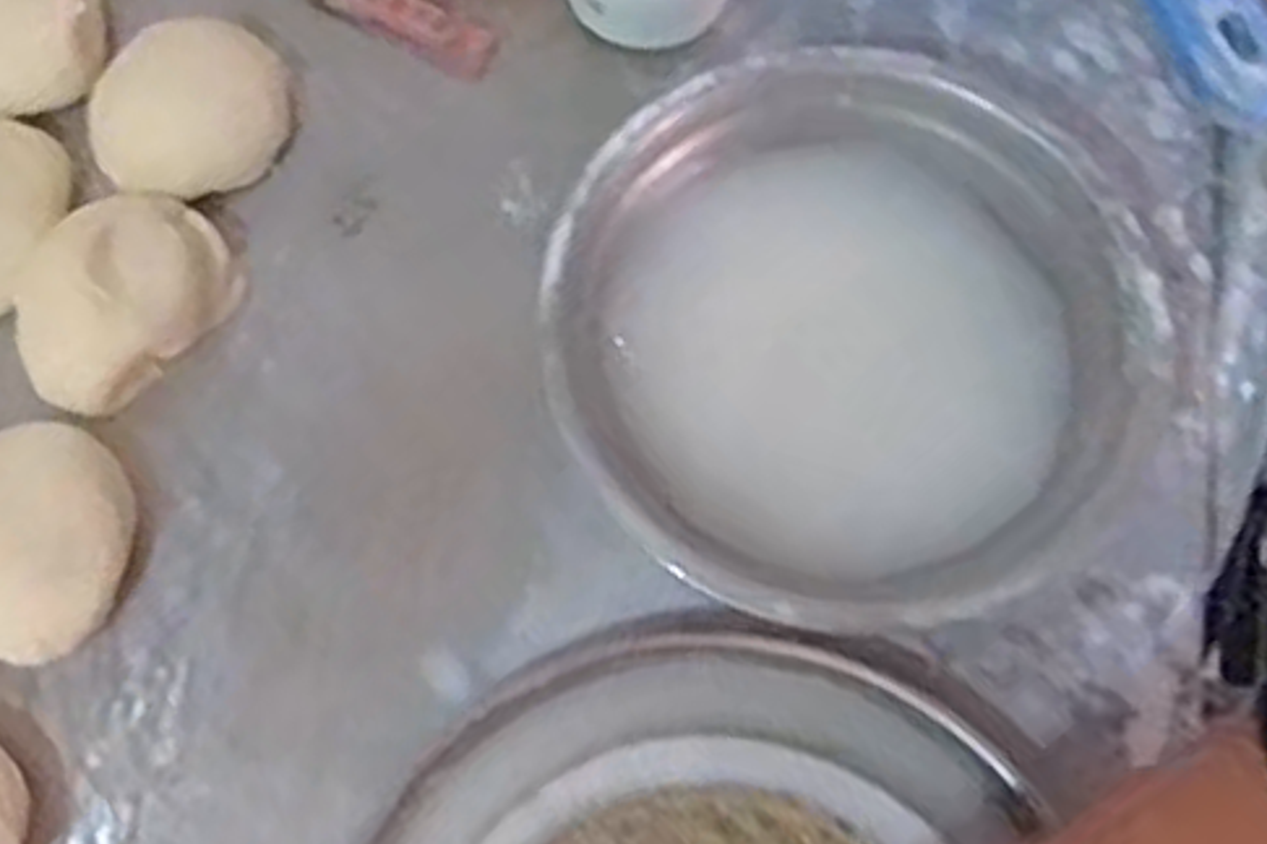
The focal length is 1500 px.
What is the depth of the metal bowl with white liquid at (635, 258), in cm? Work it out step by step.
Edge pixels: (541, 338), (1173, 338)
True span ~ 20.9 cm
Span in pixels = 1173 - 541 = 632 px
Distance from the camera = focal length * true span / span in pixels = 1500 * 20.9 / 632 = 49.6 cm
